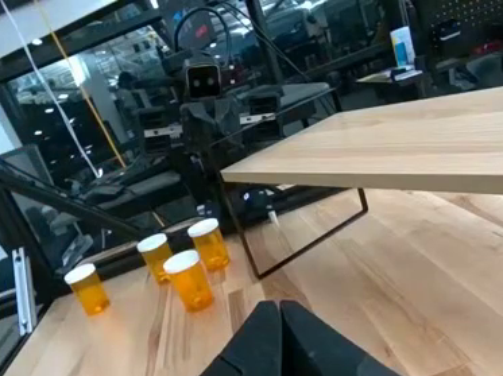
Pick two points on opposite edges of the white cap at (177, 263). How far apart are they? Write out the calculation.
Real size ≈ 4.4 cm
Edges: (164, 270), (197, 254)
Size in pixels = √((197 − 164)² + (270 − 254)²) = 37 px
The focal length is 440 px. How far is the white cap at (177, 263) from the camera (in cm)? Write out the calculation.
Distance from the camera = focal length × real size ÷ size in pixels = 440 × 4.4 ÷ 37 = 52.3 cm
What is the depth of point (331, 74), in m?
3.650
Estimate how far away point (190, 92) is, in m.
0.563
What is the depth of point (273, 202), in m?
0.766
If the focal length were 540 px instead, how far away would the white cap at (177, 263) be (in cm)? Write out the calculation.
Distance from the camera = focal length × real size ÷ size in pixels = 540 × 4.4 ÷ 37 = 64.2 cm
